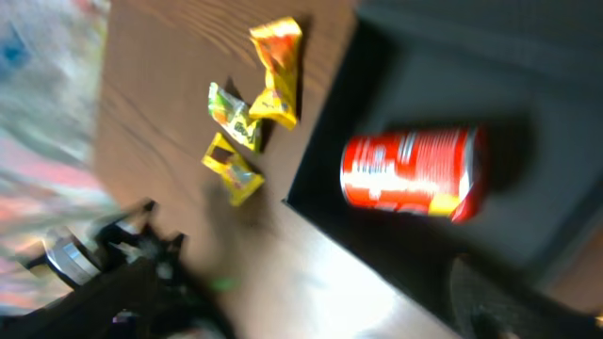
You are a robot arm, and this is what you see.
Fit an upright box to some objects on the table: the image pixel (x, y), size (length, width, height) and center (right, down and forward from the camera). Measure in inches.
- yellow candy wrapper: [276, 43], [4.9, 2.5, 1.4], [-1.1, -4.6, 14.7] in
- yellow candy wrapper: [230, 112], [4.8, 1.7, 1.0], [-3.5, -2.9, 16.9] in

